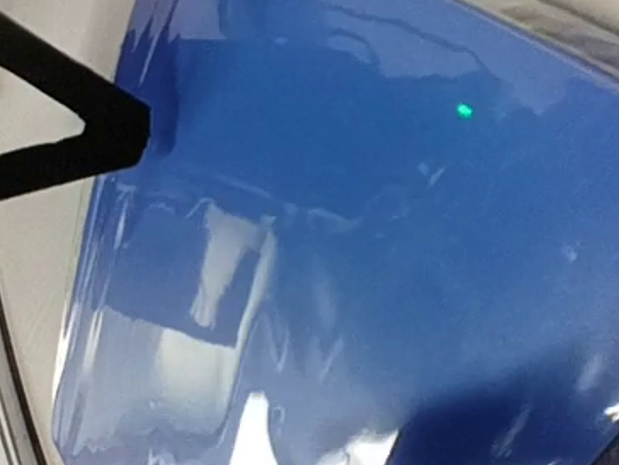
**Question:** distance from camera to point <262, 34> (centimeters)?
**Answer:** It's roughly 12.1cm from the lens.

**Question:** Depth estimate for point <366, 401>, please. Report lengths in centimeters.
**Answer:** 11.2cm from the camera.

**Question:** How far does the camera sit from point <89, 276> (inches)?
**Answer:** Maybe 7.1in.

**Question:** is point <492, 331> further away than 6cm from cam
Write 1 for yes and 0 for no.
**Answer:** 1

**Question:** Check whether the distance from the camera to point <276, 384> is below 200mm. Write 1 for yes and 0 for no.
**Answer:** 1

